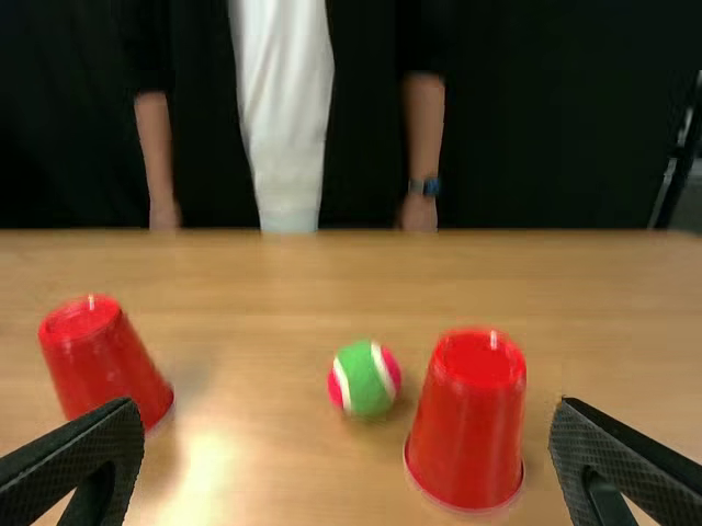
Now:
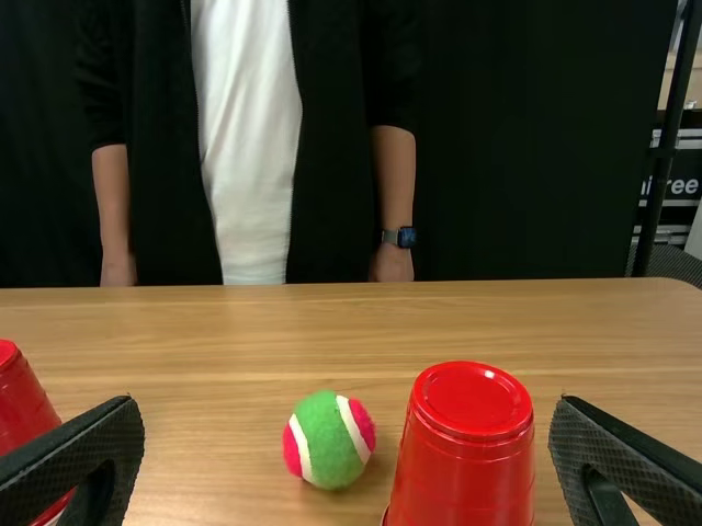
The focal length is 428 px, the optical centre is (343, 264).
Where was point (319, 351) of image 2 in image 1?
[352, 299]
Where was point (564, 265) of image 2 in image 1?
[585, 213]
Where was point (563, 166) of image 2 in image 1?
[593, 114]
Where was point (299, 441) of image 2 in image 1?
[341, 381]
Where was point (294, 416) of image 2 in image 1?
[337, 361]
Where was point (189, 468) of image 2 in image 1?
[251, 396]
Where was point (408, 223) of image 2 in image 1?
[434, 171]
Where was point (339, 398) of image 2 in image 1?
[373, 346]
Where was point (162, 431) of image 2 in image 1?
[222, 365]
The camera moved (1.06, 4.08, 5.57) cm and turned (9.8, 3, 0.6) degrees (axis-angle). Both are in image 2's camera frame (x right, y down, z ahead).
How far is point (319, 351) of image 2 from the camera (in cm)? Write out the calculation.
Match in image 1: (352, 299)
Lens distortion: small
Corrected for the turn = (352, 299) rotated by (-9.8, -3, -0.6) degrees = (330, 375)
Parallax in y = 375 - 351 = 24 px
Pixels from centre = 375 - 264 = 111 px
Depth = (focal length · move down - pixels from centre · move ahead) / parallax = (428 · 4.08 - 111 · 5.57) / 24 = (1746.24 - 618.27) / 24 = 1127.97 / 24 = 47.0 cm
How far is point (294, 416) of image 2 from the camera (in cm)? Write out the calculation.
Match in image 1: (337, 361)
Lens distortion: small
Corrected for the turn = (337, 361) rotated by (-9.8, -3, -0.6) degrees = (315, 442)
Parallax in y = 442 - 416 = 26 px
Pixels from centre = 442 - 264 = 178 px
Depth = (focal length · move down - pixels from centre · move ahead) / parallax = (428 · 4.08 - 178 · 5.57) / 26 = (1746.24 - 991.46) / 26 = 754.78 / 26 = 29.0 cm
